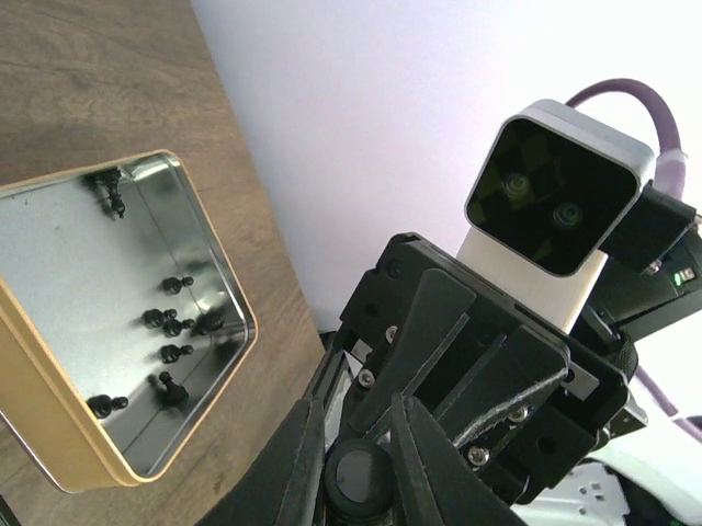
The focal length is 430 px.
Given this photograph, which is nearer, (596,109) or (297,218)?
(596,109)

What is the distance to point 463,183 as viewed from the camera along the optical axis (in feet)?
2.04

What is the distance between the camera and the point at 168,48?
47.4 cm

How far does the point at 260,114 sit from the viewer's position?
633mm

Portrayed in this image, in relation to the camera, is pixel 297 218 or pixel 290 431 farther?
pixel 297 218

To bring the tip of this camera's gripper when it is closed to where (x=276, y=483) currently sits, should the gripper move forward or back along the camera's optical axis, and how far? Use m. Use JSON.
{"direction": "back", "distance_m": 0.037}

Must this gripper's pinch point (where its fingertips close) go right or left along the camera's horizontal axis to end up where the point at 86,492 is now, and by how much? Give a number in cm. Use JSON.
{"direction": "left", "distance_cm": 17.1}

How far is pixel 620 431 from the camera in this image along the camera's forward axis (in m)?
0.26

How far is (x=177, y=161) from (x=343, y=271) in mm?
380

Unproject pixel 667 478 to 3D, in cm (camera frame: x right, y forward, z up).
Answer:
(23.1, 31.5, -15.7)

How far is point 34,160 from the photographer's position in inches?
11.46

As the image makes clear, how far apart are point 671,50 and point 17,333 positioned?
0.70 metres

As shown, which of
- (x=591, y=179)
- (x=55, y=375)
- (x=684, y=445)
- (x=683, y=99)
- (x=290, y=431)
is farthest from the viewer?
(x=683, y=99)

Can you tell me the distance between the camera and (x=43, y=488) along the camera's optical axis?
247 millimetres

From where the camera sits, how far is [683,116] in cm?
54.6

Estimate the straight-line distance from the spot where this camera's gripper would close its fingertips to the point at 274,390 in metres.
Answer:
0.44

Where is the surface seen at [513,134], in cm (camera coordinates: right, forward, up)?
(4.7, 12.7, 3.9)

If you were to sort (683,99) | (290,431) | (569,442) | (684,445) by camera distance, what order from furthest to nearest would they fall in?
(683,99) > (684,445) > (569,442) > (290,431)

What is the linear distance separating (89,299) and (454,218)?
19.13 inches

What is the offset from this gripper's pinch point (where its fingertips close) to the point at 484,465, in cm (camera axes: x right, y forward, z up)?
(4.4, 5.2, -3.4)

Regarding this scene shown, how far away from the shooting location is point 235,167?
553mm

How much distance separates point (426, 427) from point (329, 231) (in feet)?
2.00

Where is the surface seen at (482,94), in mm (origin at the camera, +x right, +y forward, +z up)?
(171, 578, 233)

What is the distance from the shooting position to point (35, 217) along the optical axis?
278mm

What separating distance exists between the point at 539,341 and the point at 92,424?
226 mm

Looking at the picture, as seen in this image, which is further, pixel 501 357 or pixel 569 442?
pixel 569 442

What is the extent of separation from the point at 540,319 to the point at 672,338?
606 mm
